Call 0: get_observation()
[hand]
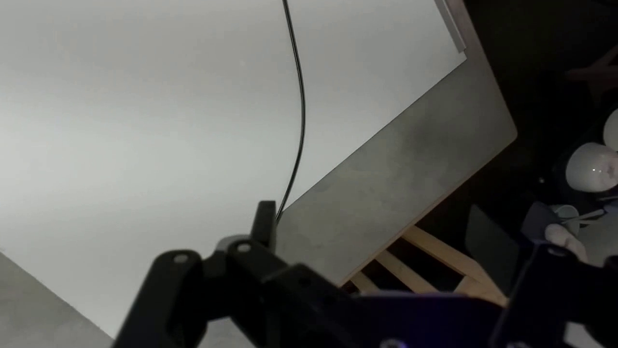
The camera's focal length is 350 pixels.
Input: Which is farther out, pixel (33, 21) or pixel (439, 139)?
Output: pixel (439, 139)
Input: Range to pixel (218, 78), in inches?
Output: 16 in
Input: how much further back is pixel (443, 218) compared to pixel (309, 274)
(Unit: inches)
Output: 49 in
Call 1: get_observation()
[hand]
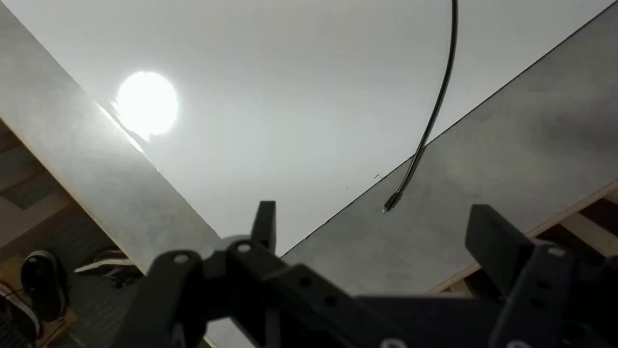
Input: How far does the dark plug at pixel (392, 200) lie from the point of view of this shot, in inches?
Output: 16 in
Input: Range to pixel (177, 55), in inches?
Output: 16 in
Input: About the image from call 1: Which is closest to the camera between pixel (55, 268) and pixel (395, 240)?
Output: pixel (395, 240)
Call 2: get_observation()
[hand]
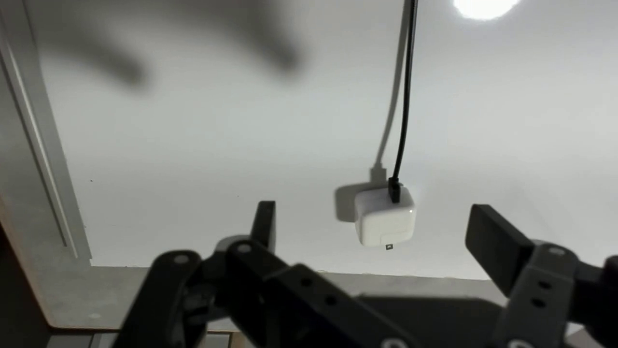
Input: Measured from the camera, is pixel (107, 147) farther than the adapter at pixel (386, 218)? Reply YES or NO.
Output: NO
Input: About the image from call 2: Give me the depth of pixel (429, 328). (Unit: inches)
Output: 3 in
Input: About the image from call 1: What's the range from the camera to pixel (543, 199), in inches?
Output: 15 in
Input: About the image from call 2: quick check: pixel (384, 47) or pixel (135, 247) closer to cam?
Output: pixel (384, 47)
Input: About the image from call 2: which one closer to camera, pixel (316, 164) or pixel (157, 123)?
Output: pixel (157, 123)
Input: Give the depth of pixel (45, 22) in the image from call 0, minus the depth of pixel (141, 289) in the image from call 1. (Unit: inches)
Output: 10 in
